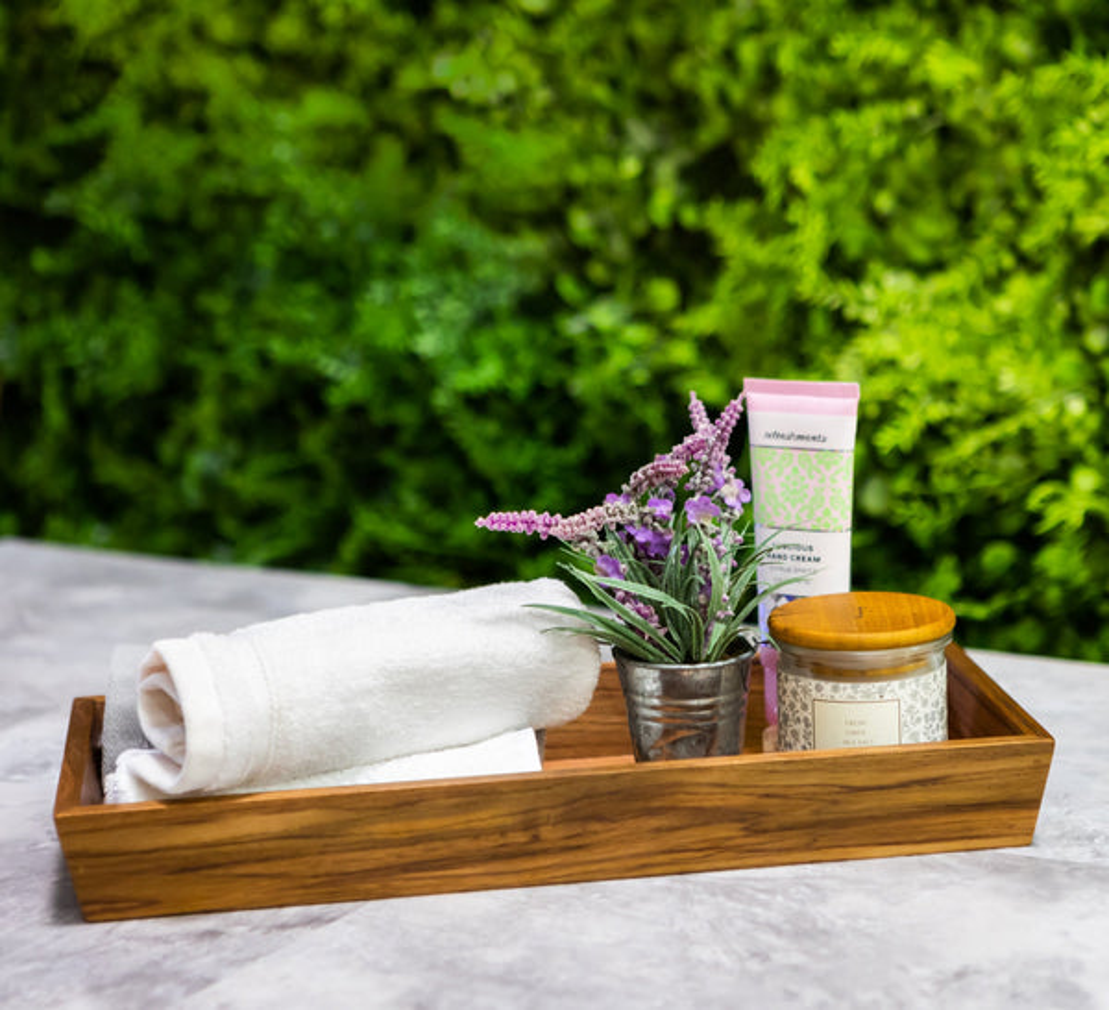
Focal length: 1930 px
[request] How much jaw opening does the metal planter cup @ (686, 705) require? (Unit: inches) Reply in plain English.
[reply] The metal planter cup @ (686, 705) is roughly 2in across.
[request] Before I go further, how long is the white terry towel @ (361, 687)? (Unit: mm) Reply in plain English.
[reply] The maximum extent of the white terry towel @ (361, 687) is roughly 183mm.
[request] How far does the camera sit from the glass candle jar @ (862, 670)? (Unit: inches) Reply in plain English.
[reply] The glass candle jar @ (862, 670) appears at a camera distance of 30in.
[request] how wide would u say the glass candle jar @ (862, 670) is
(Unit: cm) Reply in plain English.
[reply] The glass candle jar @ (862, 670) is roughly 7cm across.
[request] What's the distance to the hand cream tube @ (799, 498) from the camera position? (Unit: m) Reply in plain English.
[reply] From the viewpoint of this photo, the hand cream tube @ (799, 498) is 0.84m away.
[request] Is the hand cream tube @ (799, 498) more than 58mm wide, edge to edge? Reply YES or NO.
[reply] NO
